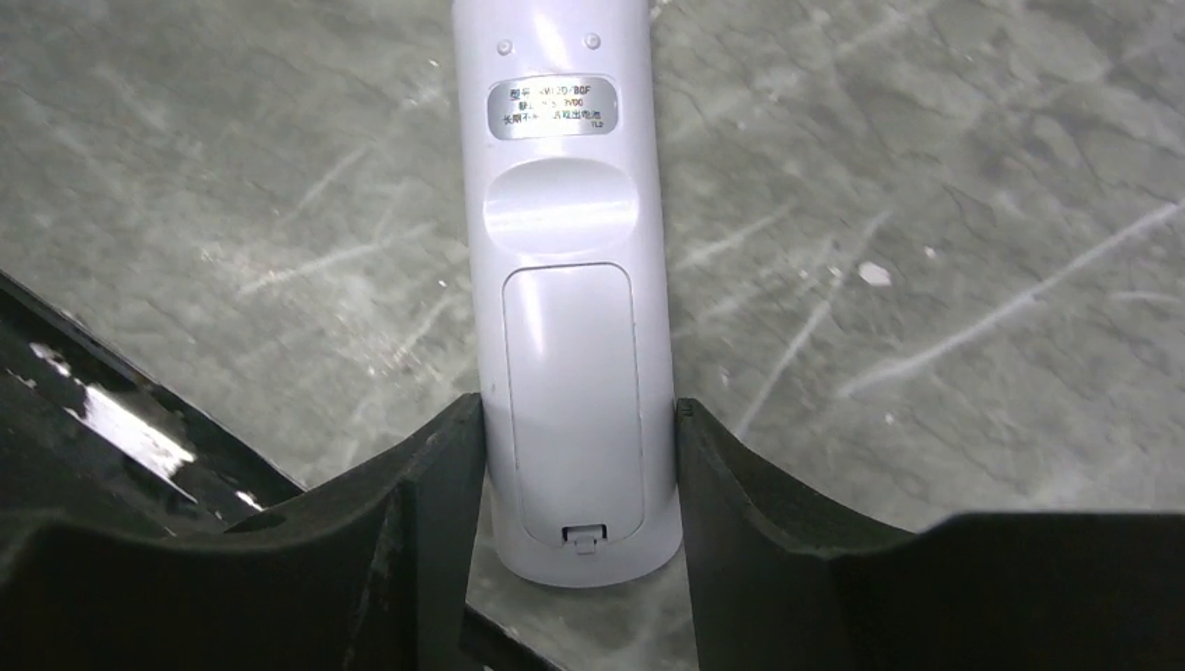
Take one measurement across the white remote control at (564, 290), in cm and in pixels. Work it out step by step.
Actual span ≈ 4.3 cm
Opposite edges: (474, 296), (665, 284)
Span in the image = √((665 − 474)² + (296 − 284)²) = 191 px
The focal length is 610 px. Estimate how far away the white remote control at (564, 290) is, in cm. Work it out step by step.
Distance = focal length × actual span ÷ span in the image = 610 × 4.3 ÷ 191 = 13.7 cm
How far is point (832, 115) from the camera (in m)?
0.15
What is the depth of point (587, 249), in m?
0.13
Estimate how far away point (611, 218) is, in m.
0.13
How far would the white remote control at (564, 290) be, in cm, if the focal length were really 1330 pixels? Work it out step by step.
Distance = focal length × actual span ÷ span in the image = 1330 × 4.3 ÷ 191 = 29.9 cm
